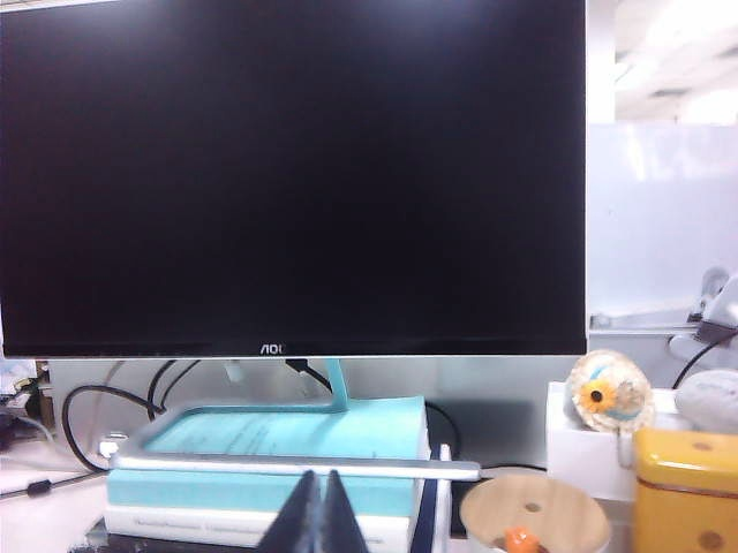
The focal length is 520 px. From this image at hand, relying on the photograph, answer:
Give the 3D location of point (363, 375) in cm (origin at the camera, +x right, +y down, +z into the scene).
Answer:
(-1.5, 12.2, 63.6)

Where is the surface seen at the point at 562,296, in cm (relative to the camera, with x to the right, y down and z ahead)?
(15.4, 1.8, 43.3)

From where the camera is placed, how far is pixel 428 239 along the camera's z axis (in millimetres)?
442

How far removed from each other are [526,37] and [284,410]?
0.420 meters

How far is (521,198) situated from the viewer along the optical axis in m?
0.428

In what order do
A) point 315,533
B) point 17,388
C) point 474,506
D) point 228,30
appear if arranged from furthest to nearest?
point 17,388 > point 228,30 > point 474,506 > point 315,533

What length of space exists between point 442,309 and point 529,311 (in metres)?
0.072

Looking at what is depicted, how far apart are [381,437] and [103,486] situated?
36.0 centimetres

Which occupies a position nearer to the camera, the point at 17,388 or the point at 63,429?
the point at 63,429

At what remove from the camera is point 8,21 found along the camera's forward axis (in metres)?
0.469

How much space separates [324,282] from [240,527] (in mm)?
206

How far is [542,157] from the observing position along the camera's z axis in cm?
42.3

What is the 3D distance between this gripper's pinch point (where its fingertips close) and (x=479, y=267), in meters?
0.359

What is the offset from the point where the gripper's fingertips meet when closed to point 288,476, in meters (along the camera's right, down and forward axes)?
(-0.061, 0.125, 0.327)

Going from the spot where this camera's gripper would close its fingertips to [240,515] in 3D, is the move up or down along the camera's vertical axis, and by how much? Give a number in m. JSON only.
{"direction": "down", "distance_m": 0.154}

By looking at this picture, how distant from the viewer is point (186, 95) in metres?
0.457

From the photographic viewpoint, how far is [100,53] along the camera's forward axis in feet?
1.516

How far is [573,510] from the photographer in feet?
1.280

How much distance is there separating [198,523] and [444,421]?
299 millimetres

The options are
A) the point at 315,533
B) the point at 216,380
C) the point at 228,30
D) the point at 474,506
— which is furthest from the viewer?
the point at 216,380

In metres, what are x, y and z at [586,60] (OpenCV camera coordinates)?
(0.166, -0.169, 0.415)

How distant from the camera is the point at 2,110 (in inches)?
18.85

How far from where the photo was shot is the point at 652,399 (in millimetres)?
431

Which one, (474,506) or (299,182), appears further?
(299,182)

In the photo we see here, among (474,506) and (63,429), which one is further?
(63,429)

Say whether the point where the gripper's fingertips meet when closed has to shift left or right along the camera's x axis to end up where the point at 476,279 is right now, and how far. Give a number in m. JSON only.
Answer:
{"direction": "right", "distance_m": 0.094}

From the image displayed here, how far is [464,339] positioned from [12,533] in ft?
1.603
